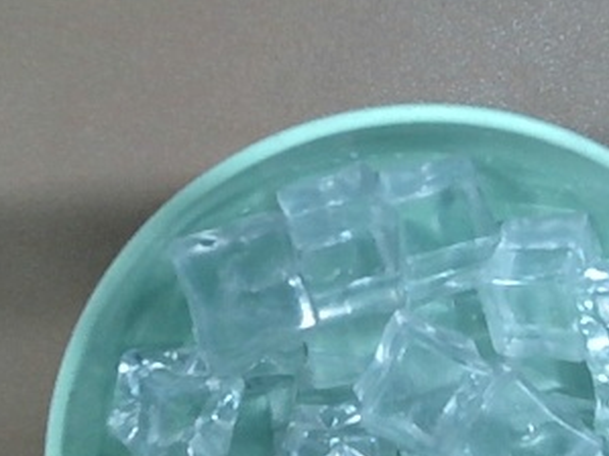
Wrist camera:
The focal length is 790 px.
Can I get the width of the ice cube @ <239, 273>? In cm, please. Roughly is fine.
2 centimeters.
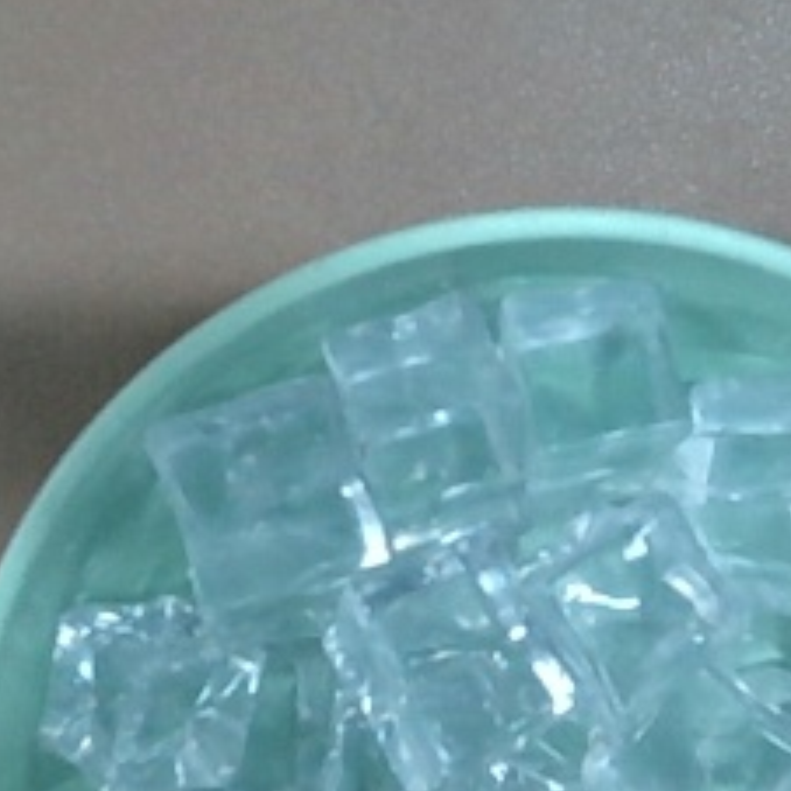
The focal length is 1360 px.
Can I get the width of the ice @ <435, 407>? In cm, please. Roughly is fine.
2 centimeters.
